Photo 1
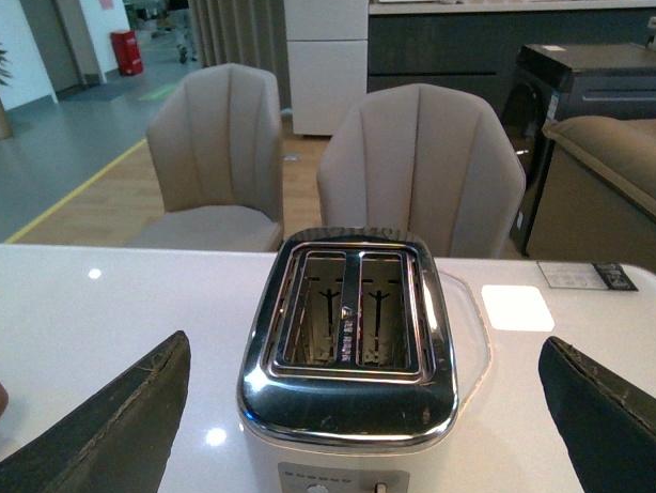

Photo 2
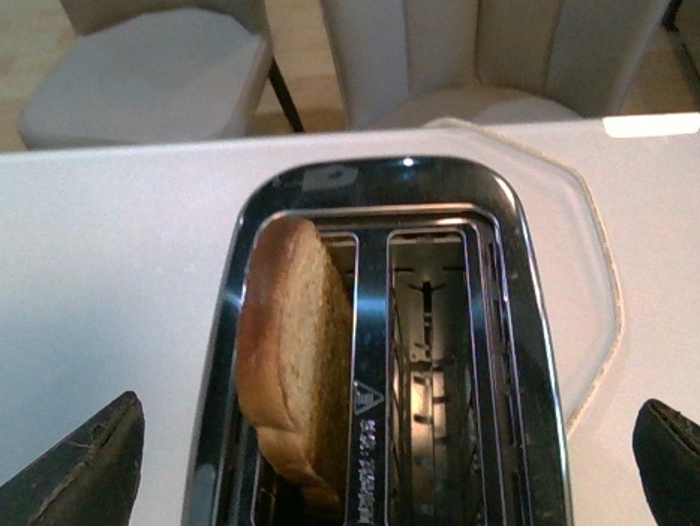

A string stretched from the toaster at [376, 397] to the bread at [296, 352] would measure 1.6 inches.
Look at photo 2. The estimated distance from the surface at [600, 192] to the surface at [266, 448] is 16.6 inches.
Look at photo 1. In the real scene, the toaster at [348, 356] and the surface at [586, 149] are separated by 57.7 inches, point to point.
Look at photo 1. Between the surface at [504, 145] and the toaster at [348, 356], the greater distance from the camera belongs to the surface at [504, 145].
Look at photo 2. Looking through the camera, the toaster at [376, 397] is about 9.9 inches away.
